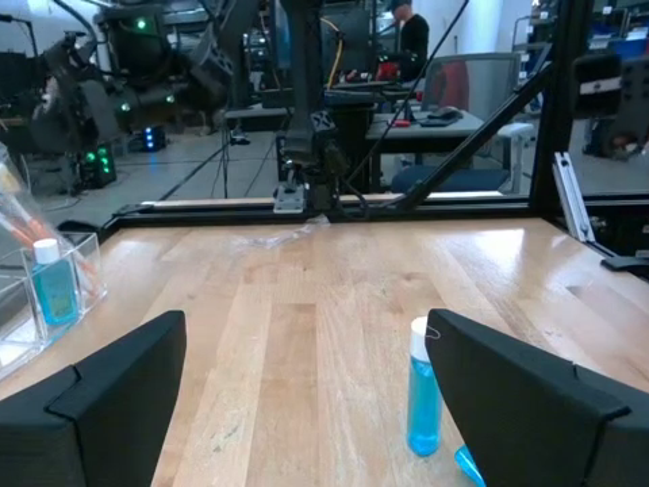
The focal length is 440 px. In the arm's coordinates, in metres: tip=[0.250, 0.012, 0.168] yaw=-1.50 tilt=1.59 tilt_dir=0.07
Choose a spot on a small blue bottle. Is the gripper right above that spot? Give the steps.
Small blue bottle: pixel (53, 283)
Spot straight below the gripper: below the picture
Error right in the picture: about -0.231 m
Error up in the picture: about 0.303 m
Picture right, in the arm's axes = (cos(yaw), sin(yaw)) = (cos(-1.50), sin(-1.50)) = (0.071, -0.997)
Picture up, in the arm's axes = (-sin(yaw), cos(yaw)) = (0.997, 0.071)
Move = error right * picture right + error up * picture up = -0.231 * (0.071, -0.997) + 0.303 * (0.997, 0.071) = (0.286, 0.252) m
Goal = tip + move = (0.250, 0.012) + (0.286, 0.252) = (0.536, 0.264) m
Length of the move = sqrt(0.286^2 + 0.252^2) = 0.381 m
Lined up (within 0.02 m)? 0.381 >= 0.02, so no
